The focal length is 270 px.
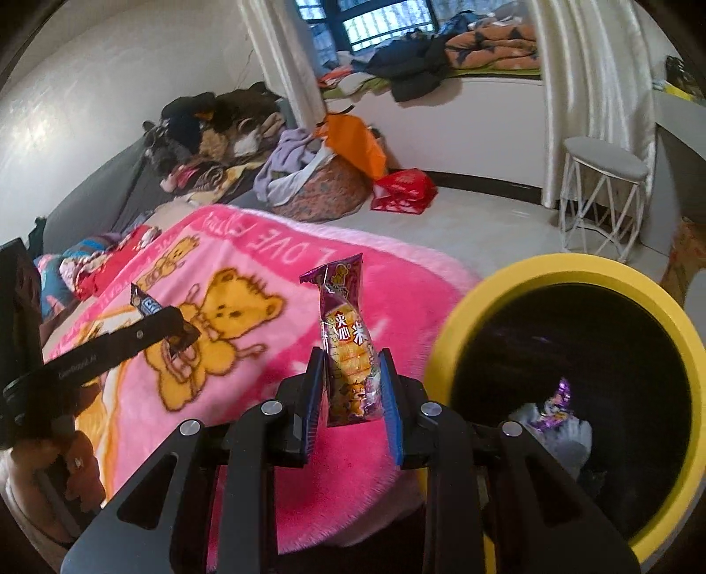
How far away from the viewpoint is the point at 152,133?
1.16 m

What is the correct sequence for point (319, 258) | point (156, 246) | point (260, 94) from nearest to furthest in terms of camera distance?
point (319, 258) → point (156, 246) → point (260, 94)

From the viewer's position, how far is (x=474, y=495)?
4.3 cm

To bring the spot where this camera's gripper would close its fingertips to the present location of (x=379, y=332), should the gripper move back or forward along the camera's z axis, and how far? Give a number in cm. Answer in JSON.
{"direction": "forward", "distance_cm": 10.1}

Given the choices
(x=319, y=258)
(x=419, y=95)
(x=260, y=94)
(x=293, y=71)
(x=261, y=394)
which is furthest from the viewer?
(x=260, y=94)

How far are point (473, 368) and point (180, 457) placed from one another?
0.607 feet

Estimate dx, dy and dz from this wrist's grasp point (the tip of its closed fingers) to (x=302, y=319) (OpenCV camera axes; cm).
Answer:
(-5.0, -0.6, 14.3)

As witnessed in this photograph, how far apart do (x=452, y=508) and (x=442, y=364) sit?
0.13 m

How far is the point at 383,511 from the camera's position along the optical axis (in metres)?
0.16

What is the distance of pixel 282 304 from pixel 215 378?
112mm

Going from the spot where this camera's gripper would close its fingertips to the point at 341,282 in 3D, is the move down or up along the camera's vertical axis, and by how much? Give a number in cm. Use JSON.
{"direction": "up", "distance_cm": 4.0}

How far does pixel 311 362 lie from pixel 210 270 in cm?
36.1

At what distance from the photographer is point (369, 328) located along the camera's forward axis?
0.777ft

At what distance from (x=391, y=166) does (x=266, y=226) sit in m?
1.41

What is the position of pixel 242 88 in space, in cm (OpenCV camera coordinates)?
(-87.8, -162.9, 161.1)

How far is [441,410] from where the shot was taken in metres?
0.08

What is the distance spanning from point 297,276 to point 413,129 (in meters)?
1.38

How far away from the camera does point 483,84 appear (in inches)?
33.69

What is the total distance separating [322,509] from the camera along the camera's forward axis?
14.0cm

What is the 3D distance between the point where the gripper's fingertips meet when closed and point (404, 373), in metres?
0.09

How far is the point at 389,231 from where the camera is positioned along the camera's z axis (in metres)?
1.28

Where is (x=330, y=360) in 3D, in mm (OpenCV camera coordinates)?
(-9, 31, 114)

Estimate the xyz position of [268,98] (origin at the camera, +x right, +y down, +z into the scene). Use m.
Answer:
(-0.576, -1.322, 1.466)

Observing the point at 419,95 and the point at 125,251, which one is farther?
the point at 419,95

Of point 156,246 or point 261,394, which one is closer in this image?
point 261,394

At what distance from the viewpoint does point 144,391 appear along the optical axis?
0.773ft

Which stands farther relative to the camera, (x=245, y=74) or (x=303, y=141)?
(x=245, y=74)
